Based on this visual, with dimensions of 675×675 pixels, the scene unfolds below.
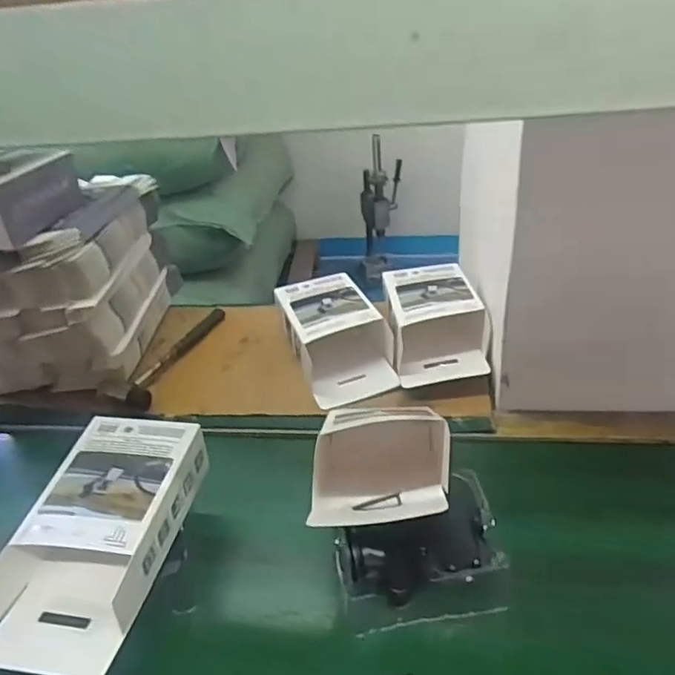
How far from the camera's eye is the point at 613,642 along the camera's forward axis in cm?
51.5

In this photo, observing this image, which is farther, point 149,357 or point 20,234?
point 149,357

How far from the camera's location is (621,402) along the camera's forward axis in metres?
0.789

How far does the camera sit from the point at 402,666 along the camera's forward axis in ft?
1.790

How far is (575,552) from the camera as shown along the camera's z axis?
1.838 feet

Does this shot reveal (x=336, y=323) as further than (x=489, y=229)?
No

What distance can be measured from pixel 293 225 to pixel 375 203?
1.377 feet

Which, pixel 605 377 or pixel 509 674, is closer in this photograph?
pixel 509 674

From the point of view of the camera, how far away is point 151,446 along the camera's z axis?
0.633 metres

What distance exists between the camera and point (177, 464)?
0.617 m

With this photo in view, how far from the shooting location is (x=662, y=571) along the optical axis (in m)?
0.522

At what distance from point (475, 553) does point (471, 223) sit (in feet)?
2.459

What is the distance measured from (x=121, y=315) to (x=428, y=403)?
50.7cm

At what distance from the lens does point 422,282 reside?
971 mm

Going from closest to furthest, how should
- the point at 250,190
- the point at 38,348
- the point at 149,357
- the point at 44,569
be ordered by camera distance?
1. the point at 44,569
2. the point at 38,348
3. the point at 149,357
4. the point at 250,190

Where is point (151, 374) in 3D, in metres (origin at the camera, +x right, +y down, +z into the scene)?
(-0.309, 0.062, 0.955)

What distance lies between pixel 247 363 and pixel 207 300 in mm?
1119

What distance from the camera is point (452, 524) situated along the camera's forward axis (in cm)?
60.9

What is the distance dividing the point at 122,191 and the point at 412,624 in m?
0.824

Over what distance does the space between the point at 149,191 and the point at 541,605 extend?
0.925m

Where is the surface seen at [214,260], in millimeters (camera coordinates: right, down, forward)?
(-365, -228, 1706)

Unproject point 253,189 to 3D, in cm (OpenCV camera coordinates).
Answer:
(-29.1, -51.1, 198.3)

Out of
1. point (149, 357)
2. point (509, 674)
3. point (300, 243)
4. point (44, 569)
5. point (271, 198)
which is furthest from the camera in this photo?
point (300, 243)
